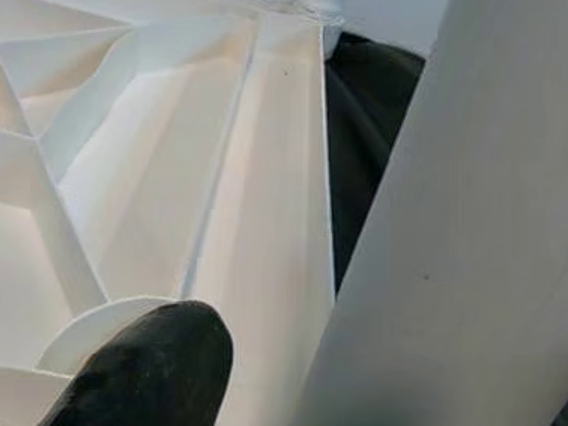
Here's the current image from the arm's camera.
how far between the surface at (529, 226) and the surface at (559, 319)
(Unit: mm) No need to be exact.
12
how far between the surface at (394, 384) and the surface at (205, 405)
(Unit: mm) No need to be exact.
27
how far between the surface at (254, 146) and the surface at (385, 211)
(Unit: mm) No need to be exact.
200
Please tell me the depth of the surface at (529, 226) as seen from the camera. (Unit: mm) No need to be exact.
61
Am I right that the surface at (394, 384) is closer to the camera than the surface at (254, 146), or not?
Yes.
